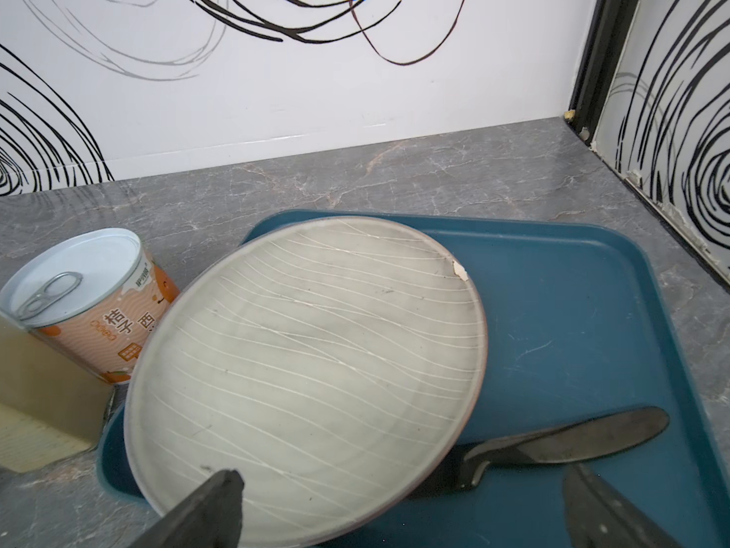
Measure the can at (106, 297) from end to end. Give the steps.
Real size ~ 8.2 cm
Edge pixels: (42, 253), (152, 329)
Size in pixels = sqrt((152 - 42)**2 + (329 - 253)**2) = 134 px
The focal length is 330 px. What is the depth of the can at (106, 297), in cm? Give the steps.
Distance = focal length * real size / size in pixels = 330 * 8.2 / 134 = 20.2 cm
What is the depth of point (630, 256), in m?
0.23
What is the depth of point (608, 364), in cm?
19.0
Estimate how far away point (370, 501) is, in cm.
13.8
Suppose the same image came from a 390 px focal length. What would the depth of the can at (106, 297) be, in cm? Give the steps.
Distance = focal length * real size / size in pixels = 390 * 8.2 / 134 = 23.9 cm
